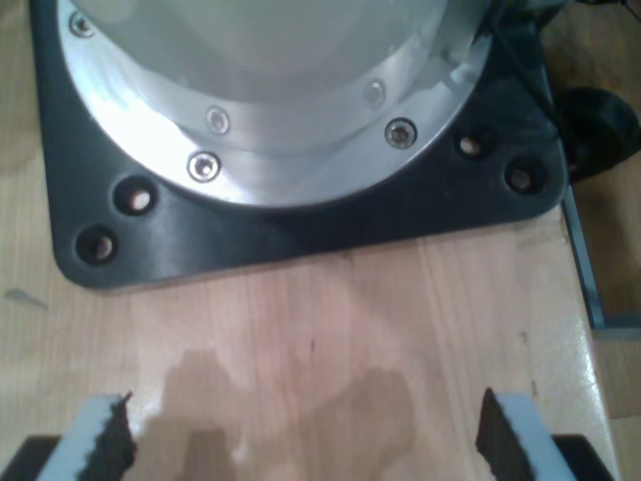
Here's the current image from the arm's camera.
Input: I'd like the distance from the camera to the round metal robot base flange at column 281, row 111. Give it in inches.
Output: 5.9
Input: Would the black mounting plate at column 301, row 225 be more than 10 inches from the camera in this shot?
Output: No
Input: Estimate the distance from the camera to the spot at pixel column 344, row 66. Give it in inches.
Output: 5.2
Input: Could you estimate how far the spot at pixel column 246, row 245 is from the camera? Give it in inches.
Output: 6.8
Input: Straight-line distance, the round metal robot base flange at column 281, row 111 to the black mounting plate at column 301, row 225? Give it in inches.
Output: 1.4
